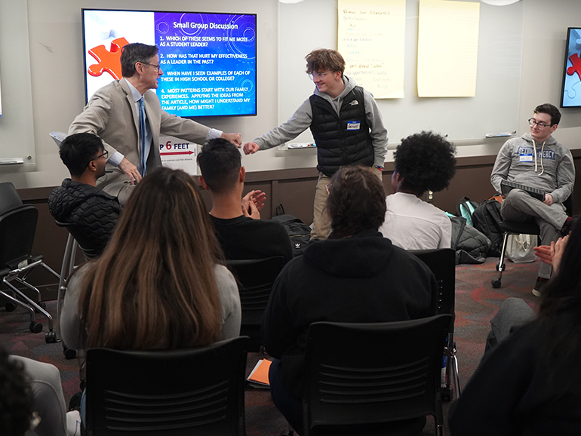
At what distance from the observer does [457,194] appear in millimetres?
5973

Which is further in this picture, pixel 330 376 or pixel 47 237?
pixel 47 237

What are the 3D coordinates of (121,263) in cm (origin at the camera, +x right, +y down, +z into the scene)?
(-45, 12, 150)

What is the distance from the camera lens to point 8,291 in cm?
416

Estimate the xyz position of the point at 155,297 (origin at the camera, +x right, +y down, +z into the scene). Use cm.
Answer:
(-35, 20, 146)

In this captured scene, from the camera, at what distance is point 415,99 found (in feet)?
18.2

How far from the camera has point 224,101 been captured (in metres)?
4.66

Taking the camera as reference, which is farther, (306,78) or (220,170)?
(306,78)

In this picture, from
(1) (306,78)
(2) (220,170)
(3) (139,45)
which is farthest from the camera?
(1) (306,78)

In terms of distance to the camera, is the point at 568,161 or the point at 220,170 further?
the point at 568,161

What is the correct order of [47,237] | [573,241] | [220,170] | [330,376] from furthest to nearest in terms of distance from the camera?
[47,237]
[220,170]
[330,376]
[573,241]

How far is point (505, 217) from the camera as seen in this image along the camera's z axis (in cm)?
456

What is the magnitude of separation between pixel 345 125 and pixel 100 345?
10.3 feet

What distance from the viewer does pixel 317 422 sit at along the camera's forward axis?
1.67 m

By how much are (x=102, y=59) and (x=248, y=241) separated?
2.45 meters

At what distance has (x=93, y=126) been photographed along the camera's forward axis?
3.39m

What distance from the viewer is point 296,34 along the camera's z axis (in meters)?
4.88

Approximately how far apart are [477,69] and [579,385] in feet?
17.5

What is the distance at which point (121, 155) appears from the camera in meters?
3.34

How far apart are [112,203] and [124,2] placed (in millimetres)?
2061

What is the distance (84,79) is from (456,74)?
3.53 m

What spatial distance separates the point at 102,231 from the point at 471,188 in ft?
14.2

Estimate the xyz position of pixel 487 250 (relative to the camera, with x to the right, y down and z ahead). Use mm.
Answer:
(1860, 309, 5352)
